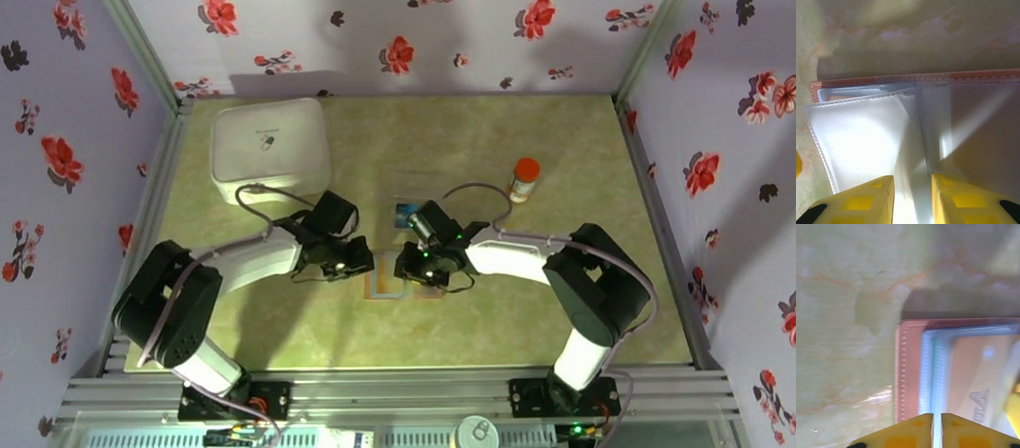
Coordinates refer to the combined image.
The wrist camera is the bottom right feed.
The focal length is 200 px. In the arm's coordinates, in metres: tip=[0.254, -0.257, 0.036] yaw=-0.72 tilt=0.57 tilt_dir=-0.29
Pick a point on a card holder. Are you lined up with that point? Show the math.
Card holder: at (908, 371)
Going straight down, the gripper lands at: (914, 388)
Error right in the picture ~ -0.003 m
Error up in the picture ~ 0.011 m
Picture right, in the arm's axes = (cos(yaw), sin(yaw)) = (cos(-0.72), sin(-0.72)) = (0.752, -0.659)
Picture up, in the arm's axes = (-sin(yaw), cos(yaw)) = (0.659, 0.752)
Move = error right * picture right + error up * picture up = -0.003 * (0.752, -0.659) + 0.011 * (0.659, 0.752) = (0.005, 0.010) m
Goal = tip + move = (0.254, -0.257) + (0.005, 0.010) = (0.259, -0.247) m
Length of the move = sqrt(0.005**2 + 0.010**2) = 0.011 m
Lined up (within 0.02 m)? 0.011 < 0.02, so yes
